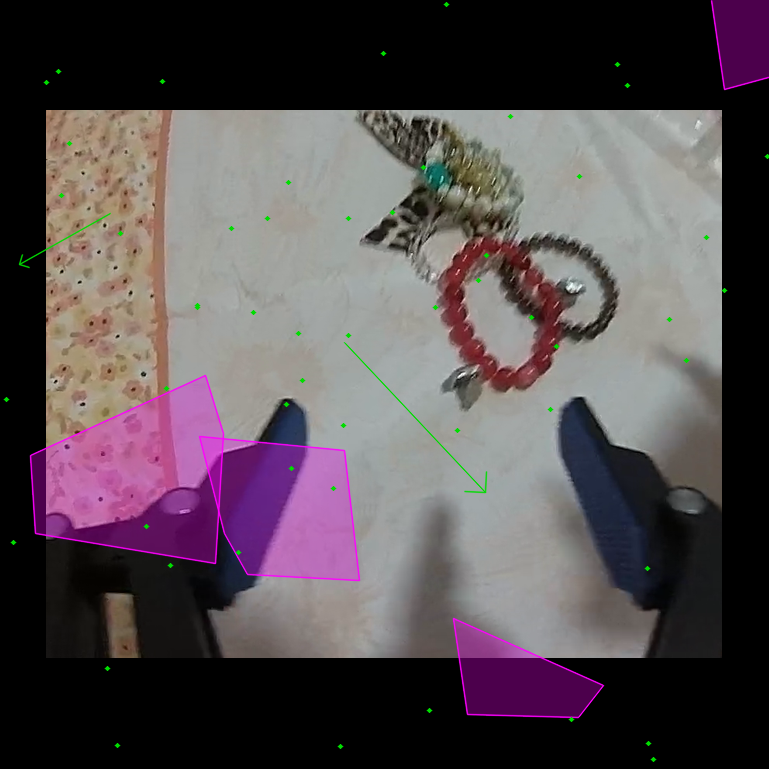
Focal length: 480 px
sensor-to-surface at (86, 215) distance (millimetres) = 215
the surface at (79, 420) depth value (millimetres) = 178
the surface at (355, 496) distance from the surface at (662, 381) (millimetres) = 157
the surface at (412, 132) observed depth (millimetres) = 255
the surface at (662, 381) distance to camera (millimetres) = 210
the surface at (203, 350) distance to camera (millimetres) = 200
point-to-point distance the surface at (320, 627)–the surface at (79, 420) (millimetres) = 130
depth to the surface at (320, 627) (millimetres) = 161
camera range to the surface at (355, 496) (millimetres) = 183
